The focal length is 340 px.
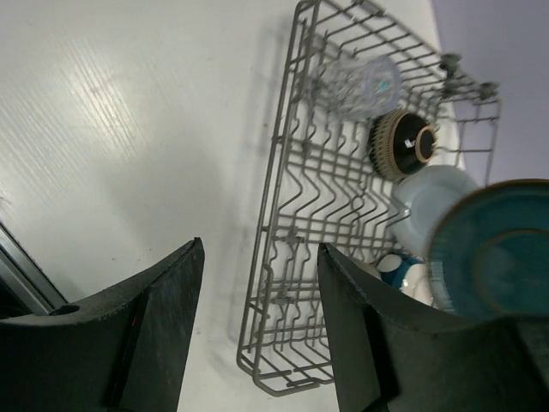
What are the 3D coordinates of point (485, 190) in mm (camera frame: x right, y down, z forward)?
(147, -13, 231)

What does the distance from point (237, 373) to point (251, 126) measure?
32.1 cm

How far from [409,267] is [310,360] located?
21.1 cm

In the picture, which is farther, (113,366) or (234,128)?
(234,128)

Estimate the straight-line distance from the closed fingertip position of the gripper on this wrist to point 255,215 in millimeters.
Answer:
281

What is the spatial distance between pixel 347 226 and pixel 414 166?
0.136 metres

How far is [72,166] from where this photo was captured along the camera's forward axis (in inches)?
12.30

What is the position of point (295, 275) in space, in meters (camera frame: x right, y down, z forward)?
(0.031, 0.094, 0.473)

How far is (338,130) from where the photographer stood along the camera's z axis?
487mm

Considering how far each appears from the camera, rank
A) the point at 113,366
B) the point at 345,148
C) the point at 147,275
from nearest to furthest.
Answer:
the point at 113,366
the point at 147,275
the point at 345,148

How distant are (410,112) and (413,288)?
27.0 cm

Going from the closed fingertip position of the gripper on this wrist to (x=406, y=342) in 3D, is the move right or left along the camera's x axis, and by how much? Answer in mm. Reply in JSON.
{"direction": "right", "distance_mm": 27}

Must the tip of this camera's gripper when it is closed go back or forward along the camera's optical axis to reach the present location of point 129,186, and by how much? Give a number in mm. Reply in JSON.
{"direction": "forward", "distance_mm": 193}

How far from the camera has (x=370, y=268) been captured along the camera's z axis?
484mm

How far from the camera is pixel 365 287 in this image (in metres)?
0.091

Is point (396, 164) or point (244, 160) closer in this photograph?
point (244, 160)

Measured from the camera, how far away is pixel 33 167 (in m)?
0.296

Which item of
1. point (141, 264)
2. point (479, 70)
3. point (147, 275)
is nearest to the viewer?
point (147, 275)

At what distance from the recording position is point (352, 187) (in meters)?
0.521

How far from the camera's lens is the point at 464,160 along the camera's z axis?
69.4 centimetres

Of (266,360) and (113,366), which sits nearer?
(113,366)

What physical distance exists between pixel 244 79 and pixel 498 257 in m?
0.316

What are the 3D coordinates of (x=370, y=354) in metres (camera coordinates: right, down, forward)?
(0.020, 0.030, 0.070)

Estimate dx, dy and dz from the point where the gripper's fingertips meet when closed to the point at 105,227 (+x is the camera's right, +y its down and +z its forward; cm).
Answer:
(-16.2, 0.1, 18.5)

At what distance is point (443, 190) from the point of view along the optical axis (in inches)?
20.60

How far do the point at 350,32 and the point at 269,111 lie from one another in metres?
0.184

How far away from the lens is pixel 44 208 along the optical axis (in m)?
0.304
